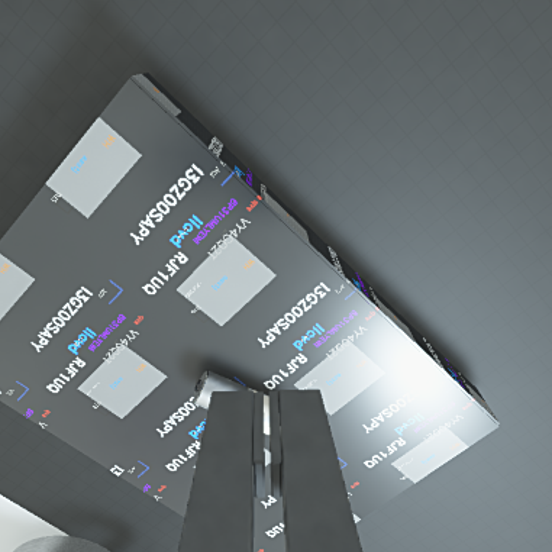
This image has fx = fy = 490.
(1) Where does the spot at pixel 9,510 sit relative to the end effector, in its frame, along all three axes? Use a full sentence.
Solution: For the tool tip to get to the spot at pixel 9,510, move it 14.2 centimetres to the left, 15.9 centimetres down and 10.6 centimetres forward.
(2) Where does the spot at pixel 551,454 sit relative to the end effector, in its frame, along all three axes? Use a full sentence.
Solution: For the tool tip to get to the spot at pixel 551,454, move it 15.3 centimetres to the right, 12.0 centimetres down and 10.7 centimetres forward.
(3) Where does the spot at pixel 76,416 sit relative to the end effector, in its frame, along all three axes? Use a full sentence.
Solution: For the tool tip to get to the spot at pixel 76,416, move it 8.1 centimetres to the left, 7.1 centimetres down and 8.0 centimetres forward.
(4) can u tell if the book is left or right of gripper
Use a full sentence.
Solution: To center on the book, the arm must translate left.
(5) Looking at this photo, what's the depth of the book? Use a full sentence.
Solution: The book appears at a camera distance of 19.0 centimetres.
